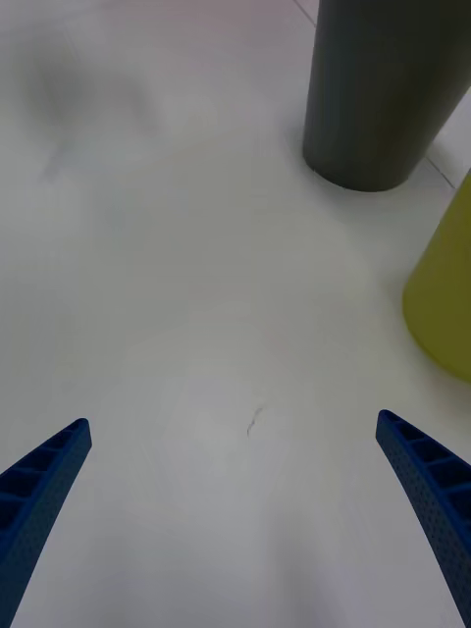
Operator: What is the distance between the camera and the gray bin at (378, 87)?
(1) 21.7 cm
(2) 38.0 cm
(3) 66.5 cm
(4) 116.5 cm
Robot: (2) 38.0 cm
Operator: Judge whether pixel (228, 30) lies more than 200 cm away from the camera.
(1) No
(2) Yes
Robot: (1) No
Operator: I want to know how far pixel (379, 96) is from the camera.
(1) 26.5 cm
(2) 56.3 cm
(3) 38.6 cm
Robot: (3) 38.6 cm
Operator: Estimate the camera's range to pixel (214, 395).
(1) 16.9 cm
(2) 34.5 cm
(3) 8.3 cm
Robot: (2) 34.5 cm
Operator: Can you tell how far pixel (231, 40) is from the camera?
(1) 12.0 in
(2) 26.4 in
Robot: (2) 26.4 in
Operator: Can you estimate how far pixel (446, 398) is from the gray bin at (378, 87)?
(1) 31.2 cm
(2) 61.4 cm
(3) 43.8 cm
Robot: (1) 31.2 cm
